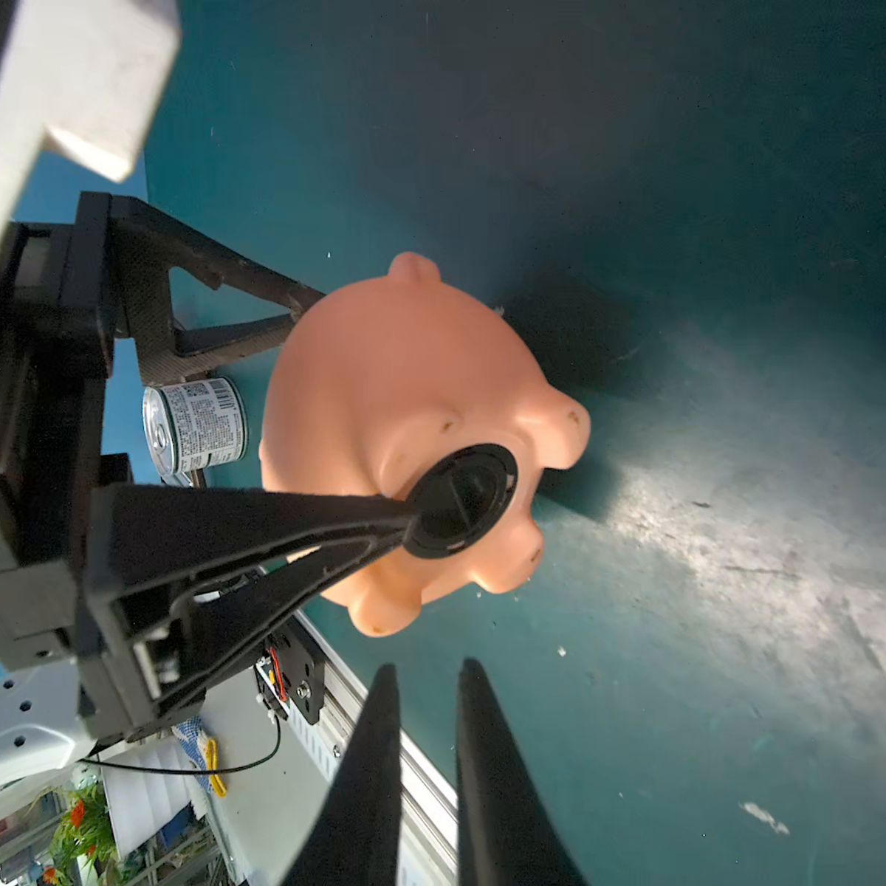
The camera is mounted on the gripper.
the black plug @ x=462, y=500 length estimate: 4.2 cm
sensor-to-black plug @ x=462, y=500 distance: 15.3 cm
